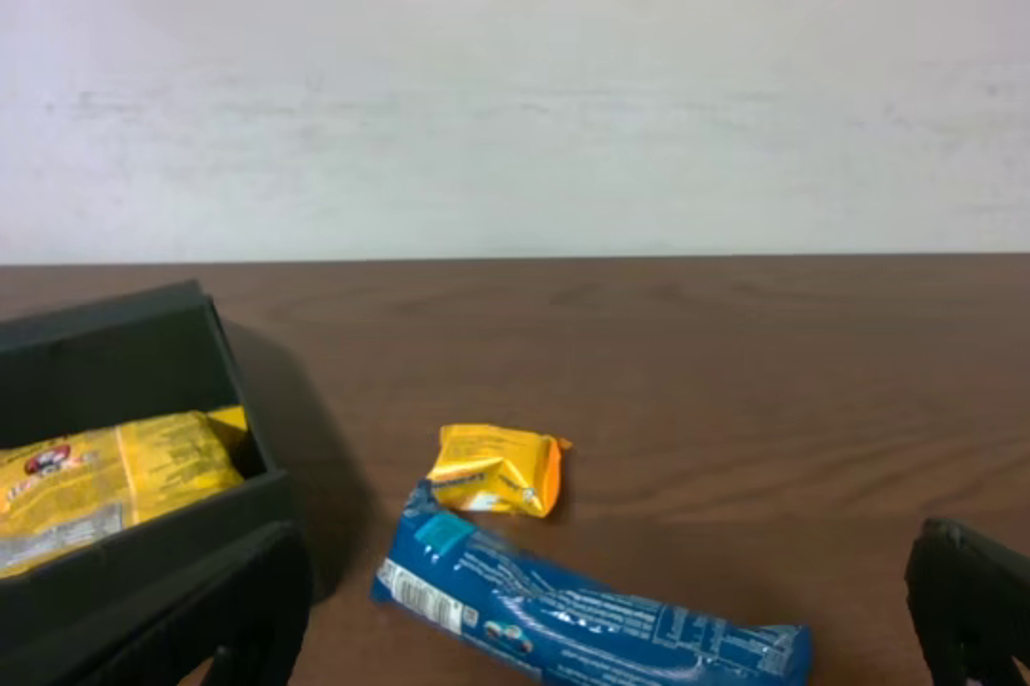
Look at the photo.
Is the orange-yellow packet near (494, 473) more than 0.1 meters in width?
no

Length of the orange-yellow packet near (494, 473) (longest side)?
about 6.4 centimeters

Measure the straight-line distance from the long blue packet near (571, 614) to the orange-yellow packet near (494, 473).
about 9.7 centimeters

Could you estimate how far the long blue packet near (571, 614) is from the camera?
about 22.8 centimeters

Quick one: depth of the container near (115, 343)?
about 32.6 centimeters

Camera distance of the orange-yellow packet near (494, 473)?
about 30.8 centimeters

